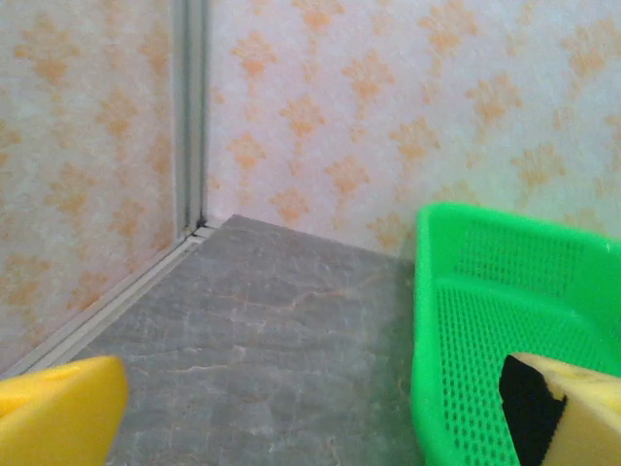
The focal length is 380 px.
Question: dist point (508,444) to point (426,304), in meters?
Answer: 0.131m

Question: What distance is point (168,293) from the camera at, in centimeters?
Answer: 39.7cm

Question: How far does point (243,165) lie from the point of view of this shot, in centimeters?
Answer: 53.7cm

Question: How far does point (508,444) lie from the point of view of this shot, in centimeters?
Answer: 29.1cm

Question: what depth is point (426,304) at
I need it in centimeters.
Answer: 27.7cm

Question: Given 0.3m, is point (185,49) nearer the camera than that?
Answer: no

